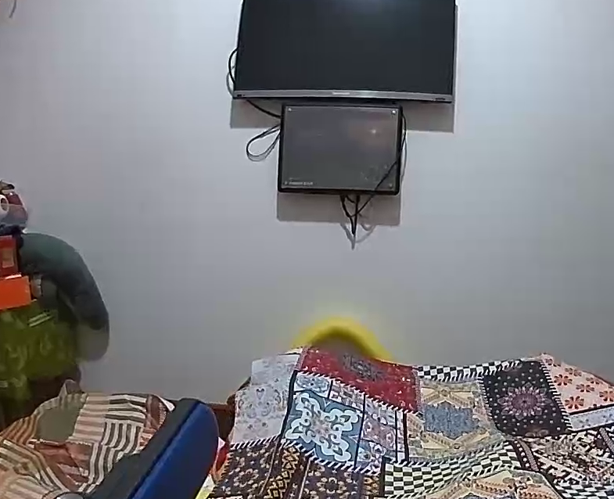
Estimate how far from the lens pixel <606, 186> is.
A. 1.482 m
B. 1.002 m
A. 1.482 m
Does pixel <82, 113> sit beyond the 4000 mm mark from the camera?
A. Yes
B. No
B. No
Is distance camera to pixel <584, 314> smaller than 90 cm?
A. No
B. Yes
A. No
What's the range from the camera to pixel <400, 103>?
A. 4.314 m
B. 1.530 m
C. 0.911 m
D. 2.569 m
B. 1.530 m
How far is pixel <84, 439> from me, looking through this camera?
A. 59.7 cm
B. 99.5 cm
B. 99.5 cm
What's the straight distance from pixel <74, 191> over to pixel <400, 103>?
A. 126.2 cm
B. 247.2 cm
A. 126.2 cm
